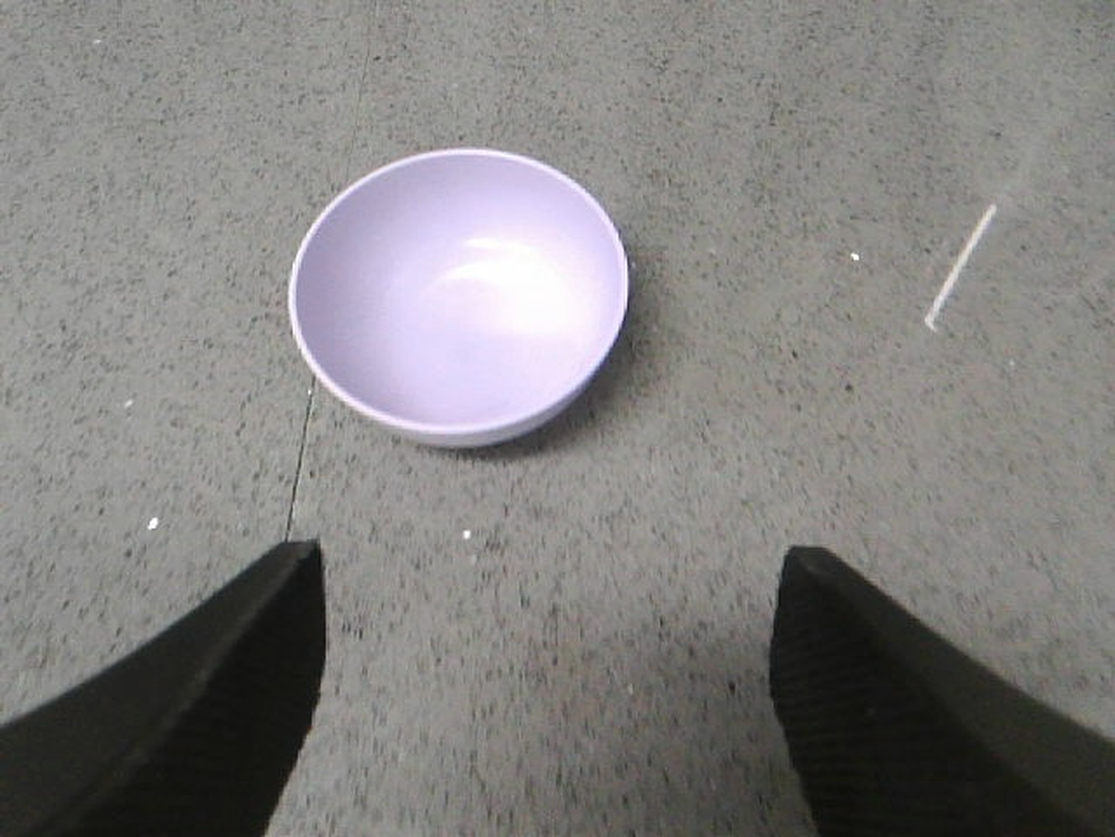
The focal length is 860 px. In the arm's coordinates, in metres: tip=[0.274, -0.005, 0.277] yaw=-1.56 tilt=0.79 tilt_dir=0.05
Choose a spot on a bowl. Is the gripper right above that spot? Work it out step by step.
Bowl: at (459, 279)
Where the gripper would land: (562, 716)
Error right in the picture ≈ -0.049 m
Error up in the picture ≈ 0.184 m
Picture right, in the arm's axes = (cos(yaw), sin(yaw)) = (cos(-1.56), sin(-1.56)) = (0.011, -1.000)
Picture up, in the arm's axes = (-sin(yaw), cos(yaw)) = (1.000, 0.011)
Move = error right * picture right + error up * picture up = -0.049 * (0.011, -1.000) + 0.184 * (1.000, 0.011) = (0.183, 0.051) m
Goal = tip + move = (0.274, -0.005) + (0.183, 0.051) = (0.457, 0.046) m
Length of the move = sqrt(0.183^2 + 0.051^2) = 0.190 m
Lined up (within 0.02 m)? 0.190 >= 0.02, so no
